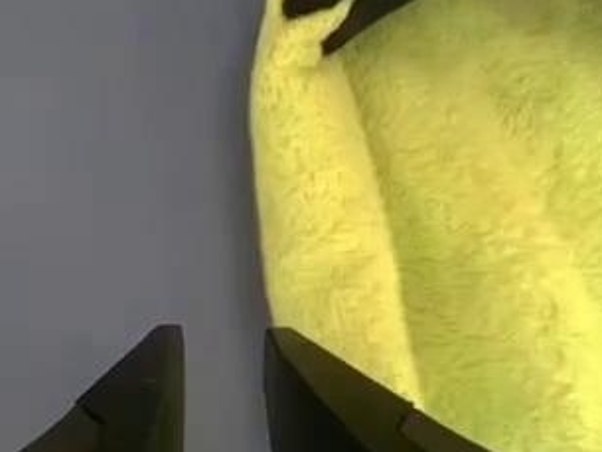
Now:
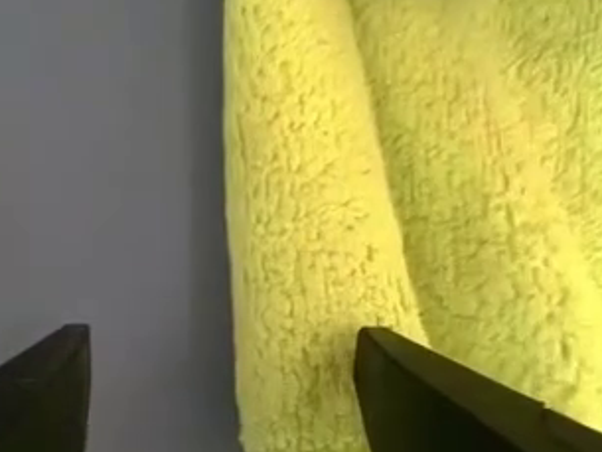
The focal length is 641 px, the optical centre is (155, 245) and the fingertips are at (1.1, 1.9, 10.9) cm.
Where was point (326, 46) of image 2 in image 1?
[332, 131]
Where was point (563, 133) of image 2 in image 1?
[546, 172]
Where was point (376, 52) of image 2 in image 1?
[376, 127]
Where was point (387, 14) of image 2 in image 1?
[384, 94]
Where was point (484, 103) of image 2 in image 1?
[472, 157]
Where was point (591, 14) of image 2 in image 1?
[559, 70]
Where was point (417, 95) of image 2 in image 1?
[414, 157]
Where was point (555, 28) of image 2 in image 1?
[529, 85]
